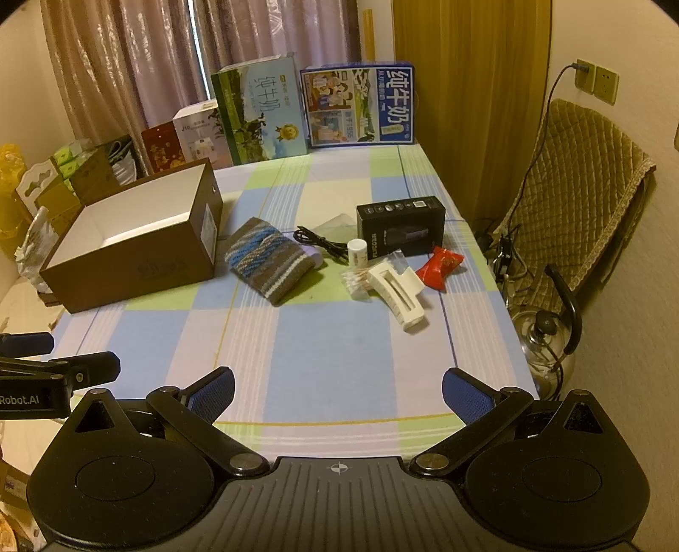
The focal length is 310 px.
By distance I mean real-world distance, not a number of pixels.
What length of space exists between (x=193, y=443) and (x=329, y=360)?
1.042 ft

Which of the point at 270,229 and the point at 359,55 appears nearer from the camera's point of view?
the point at 270,229

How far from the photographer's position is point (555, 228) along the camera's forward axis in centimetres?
72.6

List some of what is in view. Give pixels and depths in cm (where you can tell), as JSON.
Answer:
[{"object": "bench", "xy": [340, 340], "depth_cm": 39.2}, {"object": "red sachet", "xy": [441, 263], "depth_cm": 44.1}, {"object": "open cardboard box", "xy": [136, 263], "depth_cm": 46.1}, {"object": "black cable", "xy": [321, 244]}, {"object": "knitted pouch", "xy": [268, 259], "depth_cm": 45.8}, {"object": "small white bottle", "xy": [357, 251], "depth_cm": 44.9}]

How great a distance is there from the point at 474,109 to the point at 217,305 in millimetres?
876

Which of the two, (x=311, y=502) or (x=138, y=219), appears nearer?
(x=311, y=502)

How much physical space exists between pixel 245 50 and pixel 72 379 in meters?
1.560

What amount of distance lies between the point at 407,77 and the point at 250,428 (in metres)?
0.793

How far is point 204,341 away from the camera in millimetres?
410

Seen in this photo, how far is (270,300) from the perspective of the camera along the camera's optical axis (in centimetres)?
43.8

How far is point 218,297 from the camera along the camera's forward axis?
46.6 cm

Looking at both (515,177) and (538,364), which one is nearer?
(538,364)

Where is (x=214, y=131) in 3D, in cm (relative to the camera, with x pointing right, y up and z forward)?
(-32.6, 42.8, 71.2)

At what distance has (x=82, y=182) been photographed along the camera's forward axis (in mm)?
969

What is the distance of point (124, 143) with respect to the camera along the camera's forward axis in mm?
1215

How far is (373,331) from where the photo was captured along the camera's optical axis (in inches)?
15.63

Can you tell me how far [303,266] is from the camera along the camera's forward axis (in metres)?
0.460

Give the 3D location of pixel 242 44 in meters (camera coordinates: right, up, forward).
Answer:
(-0.437, 1.147, 1.074)
